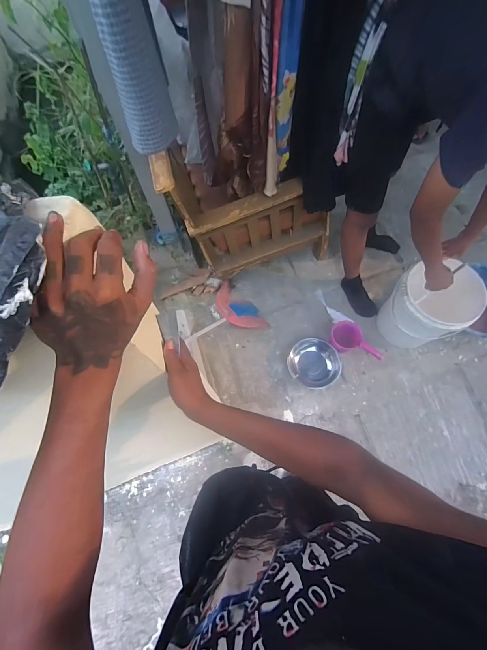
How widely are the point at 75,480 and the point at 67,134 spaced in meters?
1.434

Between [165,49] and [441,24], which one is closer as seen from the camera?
[441,24]

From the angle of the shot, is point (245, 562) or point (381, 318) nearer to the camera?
point (245, 562)

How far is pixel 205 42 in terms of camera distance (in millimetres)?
837

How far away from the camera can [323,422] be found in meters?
1.364

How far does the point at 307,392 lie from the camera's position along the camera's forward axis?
1390mm

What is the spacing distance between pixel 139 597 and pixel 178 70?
255.4 centimetres

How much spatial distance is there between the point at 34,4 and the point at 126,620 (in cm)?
269.5

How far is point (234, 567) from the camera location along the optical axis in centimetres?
33.0

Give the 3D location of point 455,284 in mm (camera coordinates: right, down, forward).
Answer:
(807, -156, 1107)

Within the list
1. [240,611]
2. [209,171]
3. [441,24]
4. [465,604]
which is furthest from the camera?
[209,171]

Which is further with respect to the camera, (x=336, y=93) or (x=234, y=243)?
(x=234, y=243)

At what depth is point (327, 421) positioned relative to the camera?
1.365 m

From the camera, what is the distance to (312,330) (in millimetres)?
1517

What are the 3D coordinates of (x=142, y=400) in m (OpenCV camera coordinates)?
(-0.425, 0.319, 1.226)

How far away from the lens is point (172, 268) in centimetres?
155.6

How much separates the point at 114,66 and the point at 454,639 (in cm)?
102.2

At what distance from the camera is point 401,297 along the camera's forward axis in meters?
1.210

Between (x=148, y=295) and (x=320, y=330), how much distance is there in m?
1.313

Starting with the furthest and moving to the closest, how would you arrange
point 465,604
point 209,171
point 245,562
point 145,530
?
1. point 145,530
2. point 209,171
3. point 245,562
4. point 465,604

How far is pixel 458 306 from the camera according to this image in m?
1.134

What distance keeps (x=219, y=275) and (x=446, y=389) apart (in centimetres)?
122.9

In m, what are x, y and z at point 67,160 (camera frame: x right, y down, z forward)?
(-0.758, -0.707, 1.250)
